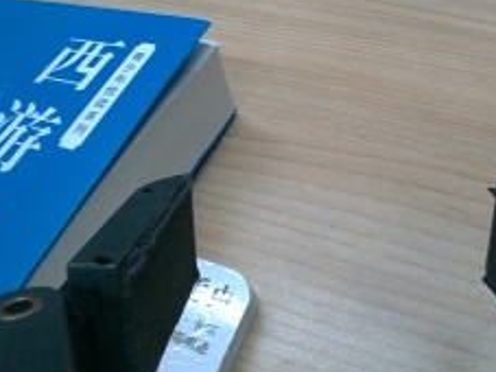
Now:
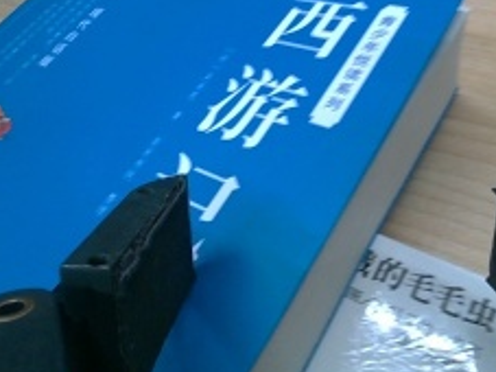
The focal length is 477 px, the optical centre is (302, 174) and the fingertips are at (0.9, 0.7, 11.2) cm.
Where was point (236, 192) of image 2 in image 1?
out of view
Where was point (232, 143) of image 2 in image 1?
out of view
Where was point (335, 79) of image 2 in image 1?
[86, 108]
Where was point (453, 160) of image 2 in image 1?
[226, 172]
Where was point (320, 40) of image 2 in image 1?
[81, 75]
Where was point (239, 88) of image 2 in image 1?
[5, 120]
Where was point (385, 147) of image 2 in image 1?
[123, 163]
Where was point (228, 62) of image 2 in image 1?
[1, 98]
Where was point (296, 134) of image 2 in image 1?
[45, 157]
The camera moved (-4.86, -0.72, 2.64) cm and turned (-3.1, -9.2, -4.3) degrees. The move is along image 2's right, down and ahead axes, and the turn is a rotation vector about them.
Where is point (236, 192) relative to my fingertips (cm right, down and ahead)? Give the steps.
In image 1: out of view, so can't triangulate
Depth by eye ≈ 11.3 cm
Right of the camera = (x - centre x) * depth / focal length = (236 - 302) * 11.3 / 477 = -1.6 cm
Down from the camera = (y - centre y) * depth / focal length = (192 - 174) * 11.3 / 477 = 0.4 cm
From the fingertips = (right, down, depth) - fingertips = (-1.6, 0.4, 11.3) - (0.9, 0.7, 11.2) = (-2.5, -0.3, 0.1) cm
Would closing now pinch that exact spot? maybe
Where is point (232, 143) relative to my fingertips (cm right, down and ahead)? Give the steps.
In image 1: out of view, so can't triangulate
Depth by eye ≈ 12.2 cm
Right of the camera = (x - centre x) * depth / focal length = (232 - 302) * 12.2 / 477 = -1.8 cm
Down from the camera = (y - centre y) * depth / focal length = (143 - 174) * 12.2 / 477 = -0.8 cm
From the fingertips = (right, down, depth) - fingertips = (-1.8, -0.8, 12.2) - (0.9, 0.7, 11.2) = (-2.7, -1.5, 1.0) cm
Would closing now pinch that exact spot? maybe
